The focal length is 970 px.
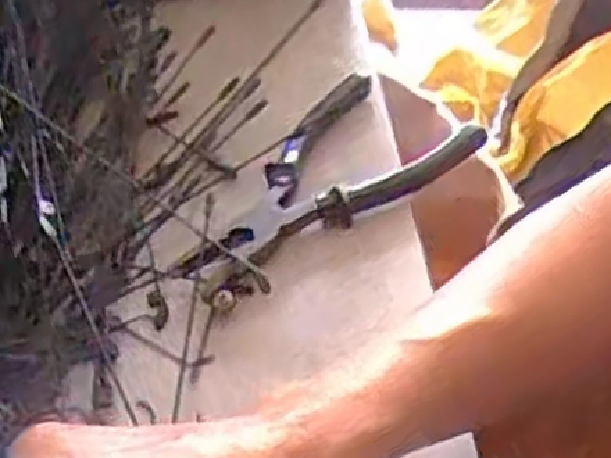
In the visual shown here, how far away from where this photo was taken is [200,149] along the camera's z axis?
52.6cm

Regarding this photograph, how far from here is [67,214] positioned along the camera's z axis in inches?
19.17

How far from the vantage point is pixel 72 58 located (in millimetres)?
665

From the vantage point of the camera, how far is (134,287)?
1.558 feet

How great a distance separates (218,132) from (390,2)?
1.721m

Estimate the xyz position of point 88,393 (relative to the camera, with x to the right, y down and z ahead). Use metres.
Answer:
(-0.096, 0.073, 0.426)

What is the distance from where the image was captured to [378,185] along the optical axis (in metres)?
0.502

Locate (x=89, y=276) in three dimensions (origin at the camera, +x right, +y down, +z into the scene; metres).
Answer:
(-0.104, 0.023, 0.471)

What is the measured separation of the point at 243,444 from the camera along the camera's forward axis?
27.9 centimetres

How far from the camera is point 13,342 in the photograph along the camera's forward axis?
0.438 m

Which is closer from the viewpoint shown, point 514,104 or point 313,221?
point 313,221

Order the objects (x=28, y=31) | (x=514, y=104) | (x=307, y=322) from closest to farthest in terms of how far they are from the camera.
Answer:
(x=307, y=322) < (x=28, y=31) < (x=514, y=104)

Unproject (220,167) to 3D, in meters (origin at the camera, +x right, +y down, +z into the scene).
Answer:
(-0.045, -0.032, 0.522)

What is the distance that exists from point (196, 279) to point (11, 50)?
27.4 centimetres

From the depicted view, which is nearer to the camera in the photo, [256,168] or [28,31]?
[256,168]

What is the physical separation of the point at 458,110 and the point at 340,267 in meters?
0.542

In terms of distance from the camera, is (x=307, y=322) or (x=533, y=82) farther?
(x=533, y=82)

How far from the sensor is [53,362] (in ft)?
1.425

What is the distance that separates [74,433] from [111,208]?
0.784 feet

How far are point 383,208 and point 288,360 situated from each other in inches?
4.23

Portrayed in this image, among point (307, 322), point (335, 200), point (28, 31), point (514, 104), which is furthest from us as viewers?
point (514, 104)

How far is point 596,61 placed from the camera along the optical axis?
941 mm

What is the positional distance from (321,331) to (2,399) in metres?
0.144
